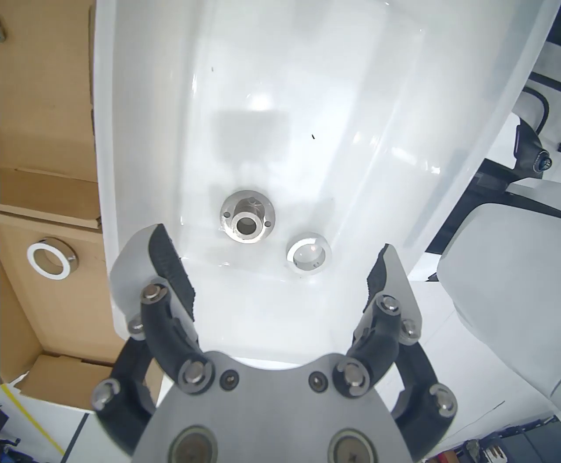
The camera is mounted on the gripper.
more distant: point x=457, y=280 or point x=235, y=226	point x=457, y=280
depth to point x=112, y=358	32 centimetres
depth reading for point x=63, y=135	17 centimetres
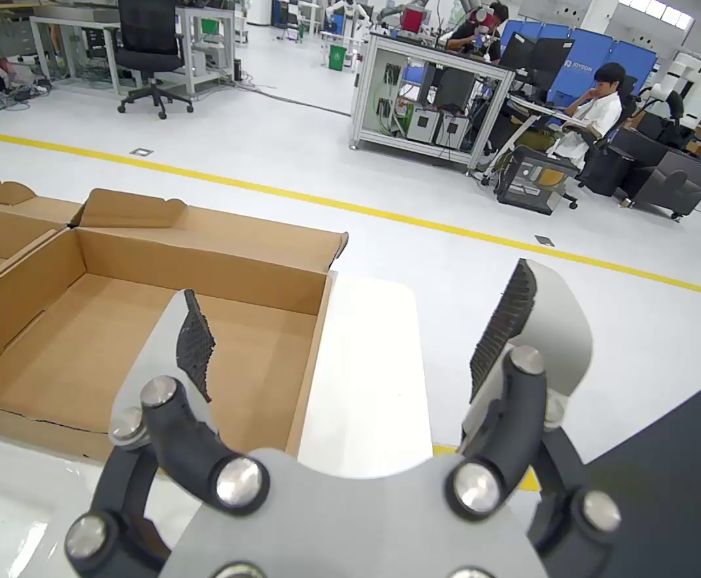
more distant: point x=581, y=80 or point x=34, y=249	point x=581, y=80
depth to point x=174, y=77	303 centimetres
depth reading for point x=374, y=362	38 centimetres
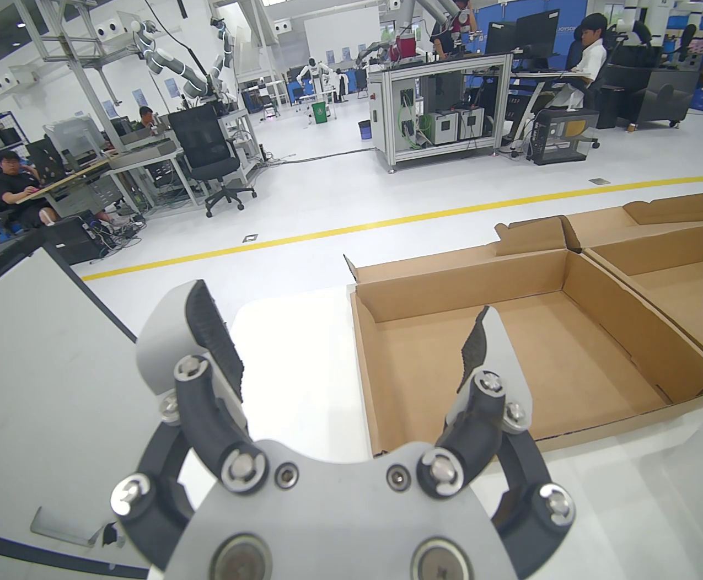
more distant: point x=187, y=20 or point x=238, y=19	point x=238, y=19
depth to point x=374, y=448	21 centimetres
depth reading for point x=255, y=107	577 centimetres
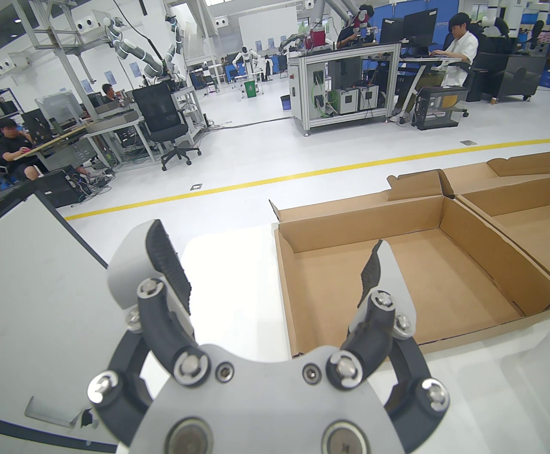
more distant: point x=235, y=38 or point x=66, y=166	point x=235, y=38
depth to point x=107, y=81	381 centimetres
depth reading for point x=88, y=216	229 centimetres
